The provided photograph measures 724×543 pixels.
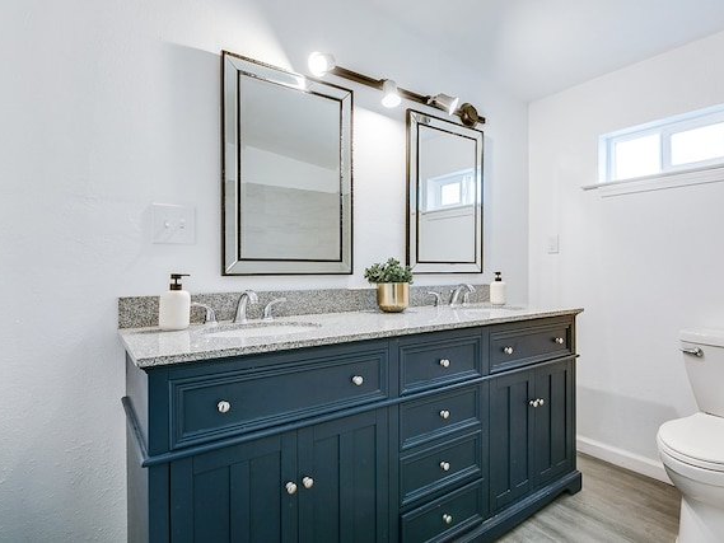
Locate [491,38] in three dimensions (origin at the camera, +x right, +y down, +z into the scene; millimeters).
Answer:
(644, -1151, 1990)

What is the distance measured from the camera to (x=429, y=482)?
4.51ft

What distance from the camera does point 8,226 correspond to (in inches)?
45.9

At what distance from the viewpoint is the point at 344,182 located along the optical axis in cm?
178

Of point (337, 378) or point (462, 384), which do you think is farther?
point (462, 384)

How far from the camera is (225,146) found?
1.48 metres

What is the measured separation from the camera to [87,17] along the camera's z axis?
127 cm

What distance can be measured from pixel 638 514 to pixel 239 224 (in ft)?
6.81

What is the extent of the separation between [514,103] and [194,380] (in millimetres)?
2501

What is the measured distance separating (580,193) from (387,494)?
2.01 meters

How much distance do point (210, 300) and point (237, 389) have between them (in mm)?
542

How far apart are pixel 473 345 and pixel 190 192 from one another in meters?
1.16

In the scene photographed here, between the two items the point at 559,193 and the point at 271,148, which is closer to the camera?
the point at 271,148

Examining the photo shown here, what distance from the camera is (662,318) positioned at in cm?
204

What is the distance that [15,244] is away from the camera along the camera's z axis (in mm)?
1174

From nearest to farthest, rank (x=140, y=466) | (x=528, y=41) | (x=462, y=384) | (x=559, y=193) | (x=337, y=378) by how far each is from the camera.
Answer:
(x=140, y=466) → (x=337, y=378) → (x=462, y=384) → (x=528, y=41) → (x=559, y=193)

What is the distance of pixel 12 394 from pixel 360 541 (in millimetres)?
1064

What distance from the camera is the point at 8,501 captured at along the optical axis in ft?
3.82

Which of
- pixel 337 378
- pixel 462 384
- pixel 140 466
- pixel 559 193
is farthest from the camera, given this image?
pixel 559 193

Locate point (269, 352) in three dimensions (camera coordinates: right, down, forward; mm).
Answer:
(-231, 204, 1033)

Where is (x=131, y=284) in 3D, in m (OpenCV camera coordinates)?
(-0.73, 0.04, 1.33)

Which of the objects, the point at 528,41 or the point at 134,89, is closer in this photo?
the point at 134,89

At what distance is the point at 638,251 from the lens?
2.12m
